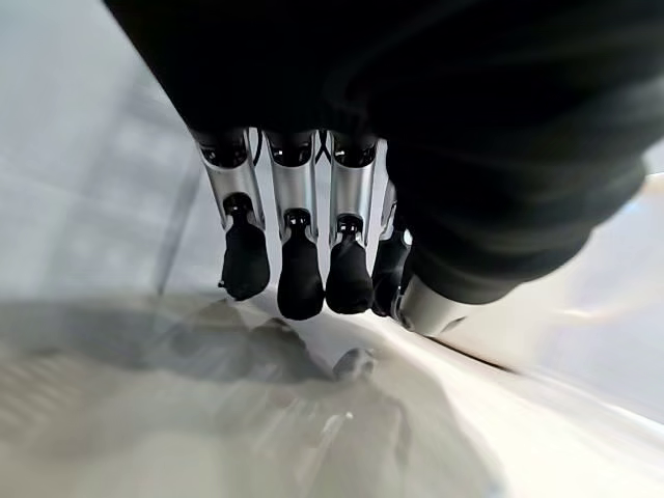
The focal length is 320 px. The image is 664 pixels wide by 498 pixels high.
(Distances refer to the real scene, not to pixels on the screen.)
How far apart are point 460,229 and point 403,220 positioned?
0.018 m

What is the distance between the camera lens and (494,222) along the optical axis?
6.0 centimetres

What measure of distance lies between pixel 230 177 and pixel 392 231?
6.8cm

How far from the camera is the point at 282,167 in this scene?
0.131 m

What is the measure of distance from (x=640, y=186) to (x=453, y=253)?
3.7 cm

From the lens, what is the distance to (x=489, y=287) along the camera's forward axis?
7.9 centimetres

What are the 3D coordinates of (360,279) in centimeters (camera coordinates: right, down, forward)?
(0.9, 0.5, 12.6)

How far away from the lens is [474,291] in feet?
0.267

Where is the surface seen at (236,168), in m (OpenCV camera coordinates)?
(-0.039, -0.038, 0.123)

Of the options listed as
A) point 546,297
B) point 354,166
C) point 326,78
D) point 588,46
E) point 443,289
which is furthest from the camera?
point 546,297

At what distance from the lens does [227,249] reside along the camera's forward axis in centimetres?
13.9

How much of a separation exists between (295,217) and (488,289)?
0.296 ft

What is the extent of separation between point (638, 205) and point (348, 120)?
31.9 cm

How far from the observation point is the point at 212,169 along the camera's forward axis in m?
0.126

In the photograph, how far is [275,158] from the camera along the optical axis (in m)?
0.128

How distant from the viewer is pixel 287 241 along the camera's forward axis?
144mm

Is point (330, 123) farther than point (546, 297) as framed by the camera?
No

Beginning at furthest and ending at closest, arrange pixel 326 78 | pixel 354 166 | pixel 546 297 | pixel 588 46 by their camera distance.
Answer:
1. pixel 546 297
2. pixel 354 166
3. pixel 326 78
4. pixel 588 46

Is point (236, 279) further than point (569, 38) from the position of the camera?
Yes

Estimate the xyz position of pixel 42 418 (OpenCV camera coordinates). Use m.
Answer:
(-0.143, 0.073, 0.154)

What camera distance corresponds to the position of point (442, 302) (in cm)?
9.0

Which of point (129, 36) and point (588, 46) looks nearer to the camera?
point (588, 46)
